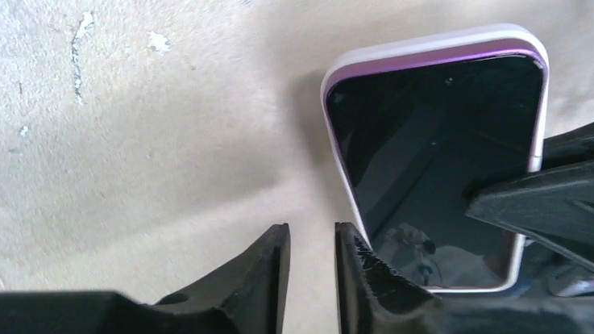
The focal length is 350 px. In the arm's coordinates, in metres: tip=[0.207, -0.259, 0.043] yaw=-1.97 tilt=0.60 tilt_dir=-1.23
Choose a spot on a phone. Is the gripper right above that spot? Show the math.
Phone: at (434, 99)
Spot straight below the gripper: (286, 195)
Gap right in the image ≈ 0.033 m
Gap up in the image ≈ 0.059 m
Image right, in the arm's axes = (cos(yaw), sin(yaw)) = (cos(-1.97), sin(-1.97)) = (-0.389, -0.921)
Image up, in the arm's axes = (-sin(yaw), cos(yaw)) = (0.921, -0.389)
Move = gap right × image right + gap up × image up = 0.033 × (-0.389, -0.921) + 0.059 × (0.921, -0.389) = (0.042, -0.053) m
New position = tip + move = (0.207, -0.259) + (0.042, -0.053) = (0.249, -0.312) m
Length of the move = √(0.042² + (-0.053)²) = 0.068 m
Lined up (within 0.02 m)? 0.068 ≥ 0.02, so no
